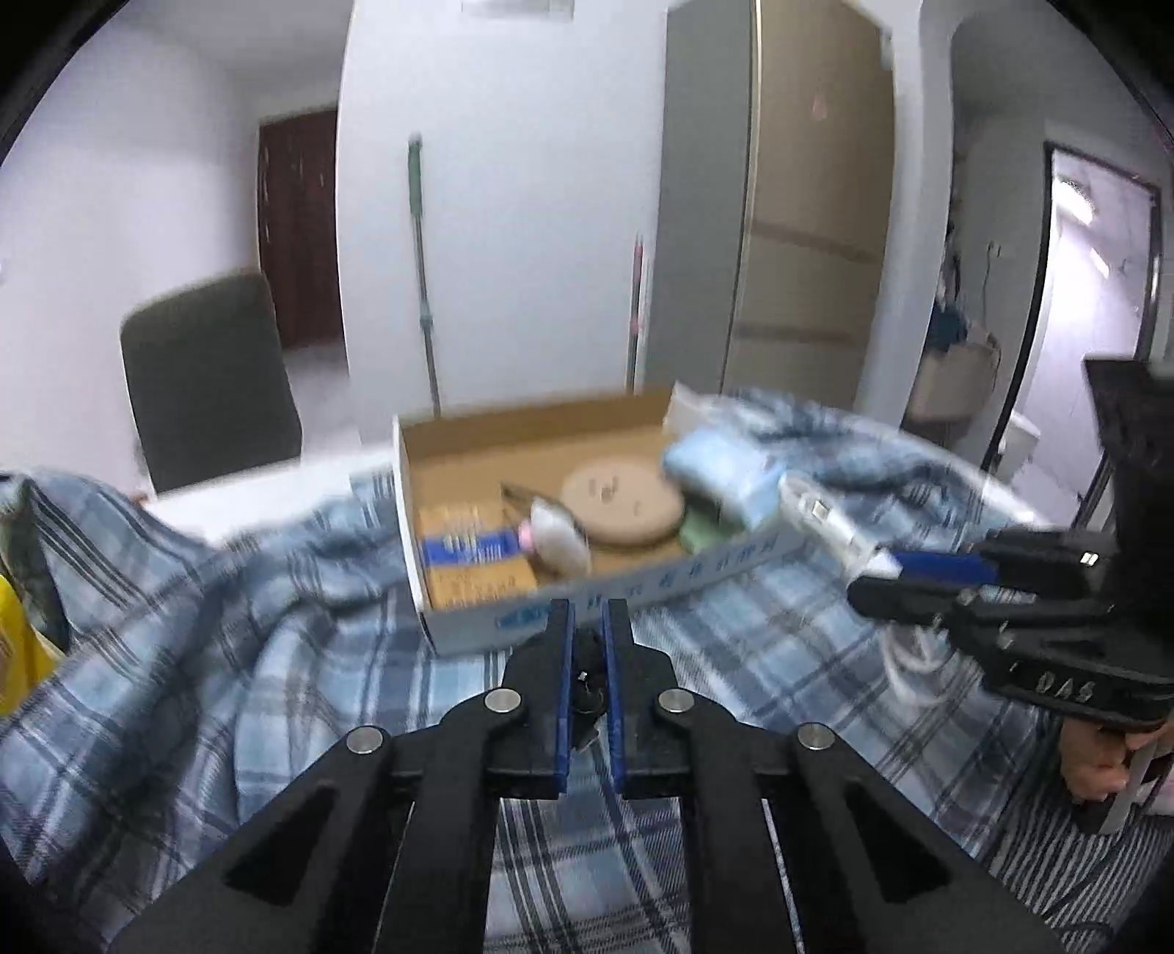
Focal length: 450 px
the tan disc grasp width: 0.079 metres
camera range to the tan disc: 0.290 metres
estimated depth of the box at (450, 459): 0.339 metres
